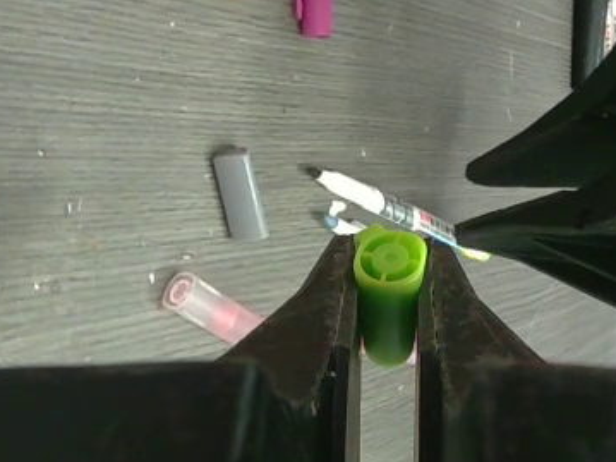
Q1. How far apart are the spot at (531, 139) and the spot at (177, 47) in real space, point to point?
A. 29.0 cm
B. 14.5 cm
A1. B. 14.5 cm

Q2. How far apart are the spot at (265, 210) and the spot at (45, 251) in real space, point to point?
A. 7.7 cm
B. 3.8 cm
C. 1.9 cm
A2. A. 7.7 cm

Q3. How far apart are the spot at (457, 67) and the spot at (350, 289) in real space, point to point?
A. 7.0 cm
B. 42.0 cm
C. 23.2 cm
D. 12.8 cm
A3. C. 23.2 cm

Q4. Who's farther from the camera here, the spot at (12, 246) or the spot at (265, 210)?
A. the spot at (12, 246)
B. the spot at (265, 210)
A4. B. the spot at (265, 210)

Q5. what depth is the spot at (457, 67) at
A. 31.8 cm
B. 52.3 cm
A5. A. 31.8 cm

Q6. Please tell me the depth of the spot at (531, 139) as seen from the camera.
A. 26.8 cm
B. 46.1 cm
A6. A. 26.8 cm

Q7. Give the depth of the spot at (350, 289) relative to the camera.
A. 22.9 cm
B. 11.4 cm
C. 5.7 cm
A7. B. 11.4 cm

